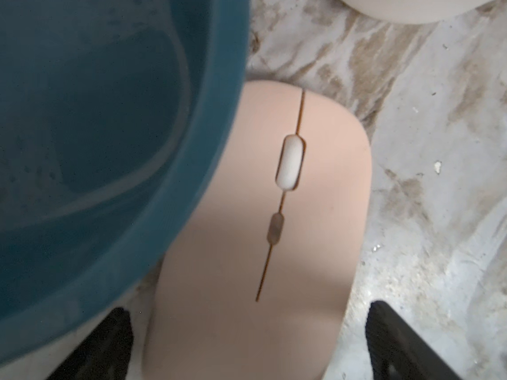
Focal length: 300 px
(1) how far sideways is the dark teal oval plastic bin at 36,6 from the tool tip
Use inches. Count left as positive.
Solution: 2.7
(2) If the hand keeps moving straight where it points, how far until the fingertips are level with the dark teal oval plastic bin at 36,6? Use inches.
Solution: 1.8
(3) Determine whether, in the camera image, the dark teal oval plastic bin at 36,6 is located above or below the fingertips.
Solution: above
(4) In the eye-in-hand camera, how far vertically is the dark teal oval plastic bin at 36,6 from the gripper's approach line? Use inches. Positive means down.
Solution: -3.3
